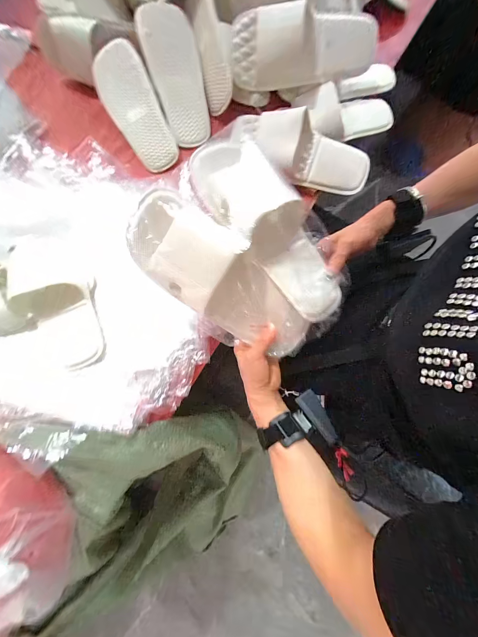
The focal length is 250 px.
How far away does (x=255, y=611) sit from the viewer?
76.6 centimetres

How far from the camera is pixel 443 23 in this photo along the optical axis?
0.62 meters

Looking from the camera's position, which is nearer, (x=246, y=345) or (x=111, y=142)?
(x=246, y=345)

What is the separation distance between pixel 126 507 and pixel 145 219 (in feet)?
1.82

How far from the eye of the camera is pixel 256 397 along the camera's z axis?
0.34m

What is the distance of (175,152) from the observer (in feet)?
1.59

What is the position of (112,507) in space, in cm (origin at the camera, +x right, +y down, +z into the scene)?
(-20.3, 30.3, 40.0)

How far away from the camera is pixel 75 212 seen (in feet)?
1.46

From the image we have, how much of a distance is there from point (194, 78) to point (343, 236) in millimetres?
425

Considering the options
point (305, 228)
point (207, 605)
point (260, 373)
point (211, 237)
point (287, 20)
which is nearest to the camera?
point (211, 237)

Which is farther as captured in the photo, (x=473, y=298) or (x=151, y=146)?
(x=151, y=146)

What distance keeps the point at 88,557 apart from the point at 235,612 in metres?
0.67

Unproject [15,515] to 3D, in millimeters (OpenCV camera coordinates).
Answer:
(-267, 235, 296)

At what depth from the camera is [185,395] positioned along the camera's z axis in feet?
1.35

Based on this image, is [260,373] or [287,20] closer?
[260,373]

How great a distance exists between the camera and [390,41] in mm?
564

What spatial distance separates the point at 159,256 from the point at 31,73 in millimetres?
566

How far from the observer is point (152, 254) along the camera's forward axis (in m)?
0.30

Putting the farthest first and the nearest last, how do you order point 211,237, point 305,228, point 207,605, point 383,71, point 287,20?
point 207,605
point 383,71
point 287,20
point 305,228
point 211,237

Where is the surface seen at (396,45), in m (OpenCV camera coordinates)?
(0.368, -0.640, 0.582)

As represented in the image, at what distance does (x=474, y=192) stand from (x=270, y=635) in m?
1.21

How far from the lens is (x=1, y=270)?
386mm

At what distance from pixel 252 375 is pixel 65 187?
1.538ft
